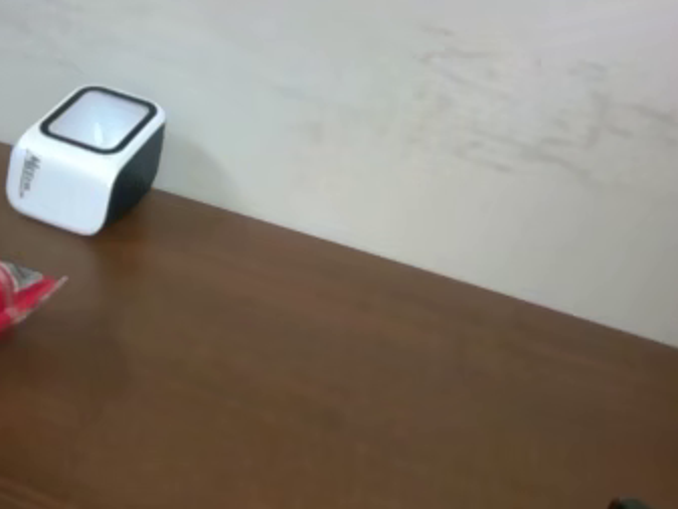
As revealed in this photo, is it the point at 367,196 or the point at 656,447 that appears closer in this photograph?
the point at 656,447

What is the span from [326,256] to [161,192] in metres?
0.18

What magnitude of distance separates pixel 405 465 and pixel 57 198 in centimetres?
33.4

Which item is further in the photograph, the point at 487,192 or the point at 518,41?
the point at 487,192

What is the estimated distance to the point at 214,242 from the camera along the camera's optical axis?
0.57 m

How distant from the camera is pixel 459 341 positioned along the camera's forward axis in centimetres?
53.1

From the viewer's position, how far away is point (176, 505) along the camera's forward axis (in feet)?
0.99

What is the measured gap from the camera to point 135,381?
37.4 cm

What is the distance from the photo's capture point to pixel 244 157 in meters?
0.62

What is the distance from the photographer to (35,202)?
50.6 cm

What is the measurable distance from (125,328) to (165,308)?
40mm

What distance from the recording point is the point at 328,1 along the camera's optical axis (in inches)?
21.90

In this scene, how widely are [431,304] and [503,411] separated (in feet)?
0.46

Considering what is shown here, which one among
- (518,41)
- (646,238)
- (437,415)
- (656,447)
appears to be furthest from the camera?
(646,238)

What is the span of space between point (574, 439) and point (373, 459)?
0.527ft

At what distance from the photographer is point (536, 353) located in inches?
21.67

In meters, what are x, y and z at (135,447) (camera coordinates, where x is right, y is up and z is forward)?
(-0.106, -0.101, 0.328)

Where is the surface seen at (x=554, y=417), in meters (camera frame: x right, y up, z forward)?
(0.151, -0.115, 0.469)

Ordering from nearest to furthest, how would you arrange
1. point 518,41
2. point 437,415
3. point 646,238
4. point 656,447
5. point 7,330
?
point 7,330, point 437,415, point 656,447, point 518,41, point 646,238

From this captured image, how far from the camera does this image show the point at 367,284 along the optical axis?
57.6 centimetres

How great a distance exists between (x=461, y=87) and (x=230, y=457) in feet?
1.23

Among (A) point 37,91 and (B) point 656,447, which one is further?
(A) point 37,91

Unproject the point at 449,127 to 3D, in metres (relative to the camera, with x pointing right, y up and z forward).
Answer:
(0.094, 0.109, 0.583)
